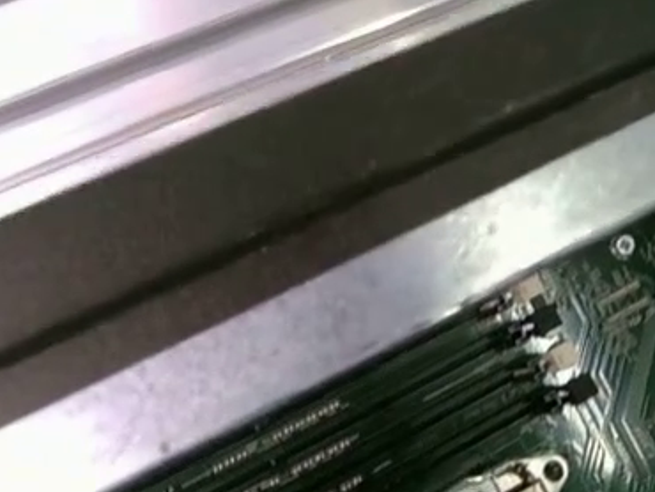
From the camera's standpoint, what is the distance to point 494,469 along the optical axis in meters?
0.188

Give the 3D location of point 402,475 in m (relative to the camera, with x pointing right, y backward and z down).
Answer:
(0.020, -0.187, 0.062)

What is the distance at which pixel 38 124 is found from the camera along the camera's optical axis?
0.218 meters

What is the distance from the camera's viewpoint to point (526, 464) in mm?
191

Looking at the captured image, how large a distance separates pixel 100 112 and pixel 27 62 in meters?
0.026

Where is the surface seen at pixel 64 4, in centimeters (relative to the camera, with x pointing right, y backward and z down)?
(-8.0, -22.4, -7.4)

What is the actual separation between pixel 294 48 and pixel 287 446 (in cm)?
12.3

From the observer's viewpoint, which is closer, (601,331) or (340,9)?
(601,331)

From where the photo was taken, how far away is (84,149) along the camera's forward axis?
0.219m

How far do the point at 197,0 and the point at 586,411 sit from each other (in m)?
0.173

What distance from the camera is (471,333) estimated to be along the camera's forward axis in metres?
0.194

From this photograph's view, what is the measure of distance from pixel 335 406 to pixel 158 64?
11.8 centimetres

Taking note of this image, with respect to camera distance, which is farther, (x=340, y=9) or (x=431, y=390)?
(x=340, y=9)

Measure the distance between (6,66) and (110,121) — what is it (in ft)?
0.111

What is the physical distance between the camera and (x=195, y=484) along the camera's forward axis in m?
0.185

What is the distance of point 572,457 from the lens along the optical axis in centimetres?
19.2

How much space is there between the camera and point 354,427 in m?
0.189

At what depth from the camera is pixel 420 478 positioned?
18.7 centimetres

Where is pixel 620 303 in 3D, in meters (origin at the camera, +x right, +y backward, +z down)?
(0.088, -0.202, 0.017)

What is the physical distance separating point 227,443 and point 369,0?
5.72 inches
